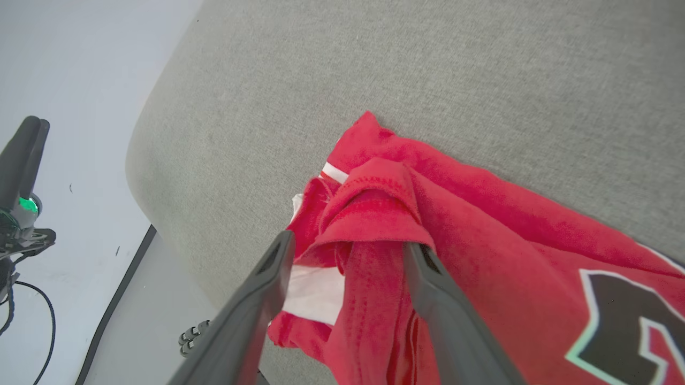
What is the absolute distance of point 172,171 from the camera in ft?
1.11

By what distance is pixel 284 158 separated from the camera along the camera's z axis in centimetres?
24.4

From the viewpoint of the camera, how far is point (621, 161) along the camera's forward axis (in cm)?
13.1

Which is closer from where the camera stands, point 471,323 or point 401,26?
point 471,323

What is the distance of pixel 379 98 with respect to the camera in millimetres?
208

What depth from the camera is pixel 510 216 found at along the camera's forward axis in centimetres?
13.5

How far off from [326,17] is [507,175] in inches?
9.16

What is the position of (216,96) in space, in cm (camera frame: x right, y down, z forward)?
(-15.5, -11.5, 32.5)

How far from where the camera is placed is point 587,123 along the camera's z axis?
0.14 m

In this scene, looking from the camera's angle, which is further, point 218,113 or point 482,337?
point 218,113

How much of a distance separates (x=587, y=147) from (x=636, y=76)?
0.168ft

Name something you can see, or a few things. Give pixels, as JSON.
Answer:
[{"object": "garment", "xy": [481, 224]}]

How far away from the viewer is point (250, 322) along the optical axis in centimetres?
6.7

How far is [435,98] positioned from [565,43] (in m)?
0.08

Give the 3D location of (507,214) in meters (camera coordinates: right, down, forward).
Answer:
(0.086, 0.013, 0.136)

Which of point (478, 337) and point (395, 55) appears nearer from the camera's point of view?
point (478, 337)

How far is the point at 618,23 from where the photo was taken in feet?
0.49

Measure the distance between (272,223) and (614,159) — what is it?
0.768 feet
